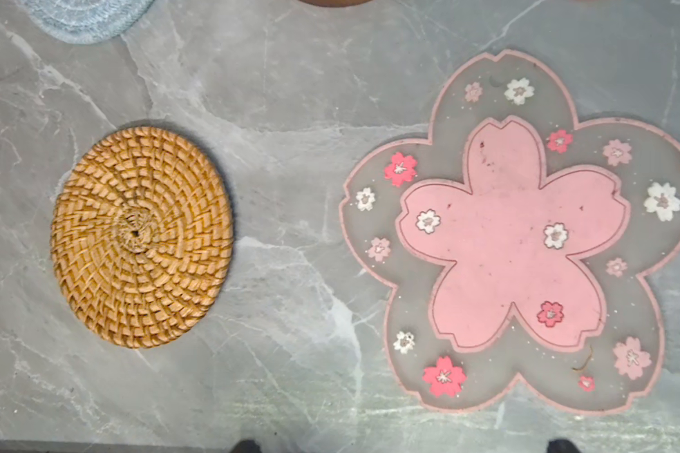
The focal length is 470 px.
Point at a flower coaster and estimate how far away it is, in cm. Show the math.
Location: (517, 218)
Edges: (344, 199), (653, 270)
Apparent span = sqrt((653 - 344)**2 + (270 - 199)**2) = 317 px
Physical span ~ 14.2 cm
Depth = focal length * physical span / apparent span = 470 * 14.2 / 317 = 21.1 cm
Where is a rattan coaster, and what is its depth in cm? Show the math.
Location: (144, 226)
Edges: (95, 331), (189, 142)
Apparent span = sqrt((189 - 95)**2 + (331 - 142)**2) = 211 px
Physical span ~ 10.7 cm
Depth = focal length * physical span / apparent span = 470 * 10.7 / 211 = 23.8 cm
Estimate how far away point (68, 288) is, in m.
0.252
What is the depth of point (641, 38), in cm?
20.4
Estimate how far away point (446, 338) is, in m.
0.215
